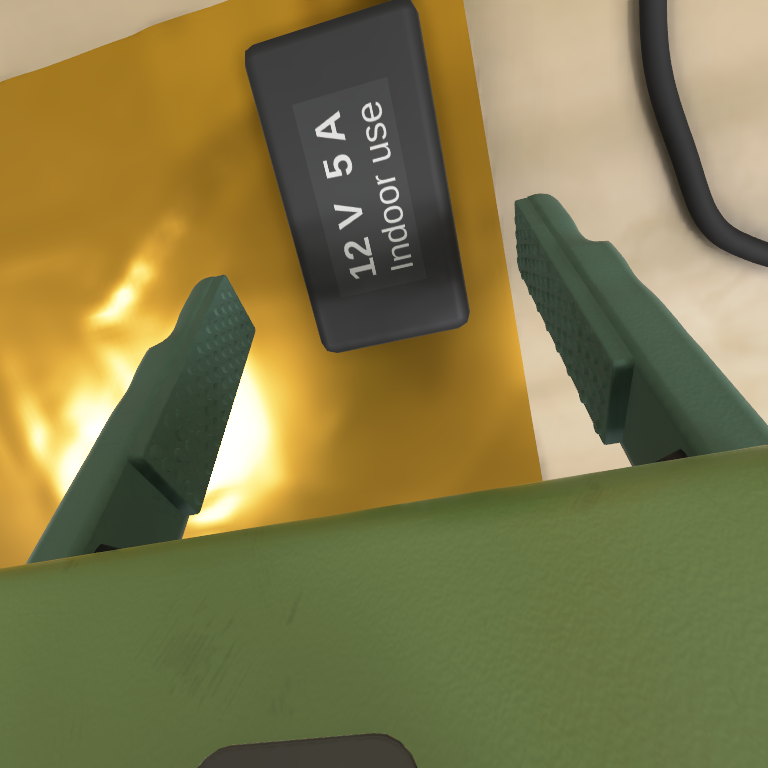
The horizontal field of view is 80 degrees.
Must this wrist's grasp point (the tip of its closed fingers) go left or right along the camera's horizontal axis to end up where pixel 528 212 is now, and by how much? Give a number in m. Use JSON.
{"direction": "right", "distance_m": 0.041}

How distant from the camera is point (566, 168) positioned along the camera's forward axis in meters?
0.171

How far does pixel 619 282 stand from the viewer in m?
0.088

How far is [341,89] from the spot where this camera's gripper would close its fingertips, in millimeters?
53

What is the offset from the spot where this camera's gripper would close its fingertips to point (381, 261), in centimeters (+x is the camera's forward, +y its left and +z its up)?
(1.1, -0.3, 0.4)

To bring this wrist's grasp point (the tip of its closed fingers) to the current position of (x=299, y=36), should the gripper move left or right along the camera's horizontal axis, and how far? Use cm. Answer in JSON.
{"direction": "left", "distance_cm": 2.1}

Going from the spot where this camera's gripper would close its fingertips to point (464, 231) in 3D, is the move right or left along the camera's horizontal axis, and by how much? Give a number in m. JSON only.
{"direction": "right", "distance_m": 0.035}

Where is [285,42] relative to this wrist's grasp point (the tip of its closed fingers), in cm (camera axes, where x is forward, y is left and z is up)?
(-0.6, 2.6, 6.5)

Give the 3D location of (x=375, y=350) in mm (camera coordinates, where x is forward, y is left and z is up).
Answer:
(199, 4, 15)

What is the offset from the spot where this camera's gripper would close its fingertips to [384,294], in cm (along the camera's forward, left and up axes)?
(1.5, -0.4, -0.6)

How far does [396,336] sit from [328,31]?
0.093 m

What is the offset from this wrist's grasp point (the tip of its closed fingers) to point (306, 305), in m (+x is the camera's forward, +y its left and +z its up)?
(0.054, 0.030, -0.003)

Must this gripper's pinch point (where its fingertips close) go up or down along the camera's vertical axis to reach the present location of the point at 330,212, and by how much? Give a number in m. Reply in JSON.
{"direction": "up", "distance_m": 0.019}

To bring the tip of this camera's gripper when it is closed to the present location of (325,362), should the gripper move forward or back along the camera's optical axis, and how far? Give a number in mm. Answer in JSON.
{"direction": "forward", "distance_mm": 61}

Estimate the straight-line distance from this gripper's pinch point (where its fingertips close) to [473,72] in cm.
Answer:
8.6

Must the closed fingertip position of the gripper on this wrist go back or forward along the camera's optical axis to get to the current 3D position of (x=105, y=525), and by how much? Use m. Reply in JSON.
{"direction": "back", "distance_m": 0.062}

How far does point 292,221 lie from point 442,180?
0.166ft

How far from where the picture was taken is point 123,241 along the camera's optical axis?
192 mm

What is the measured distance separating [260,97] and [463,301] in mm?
90

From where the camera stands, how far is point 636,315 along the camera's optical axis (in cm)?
8.0
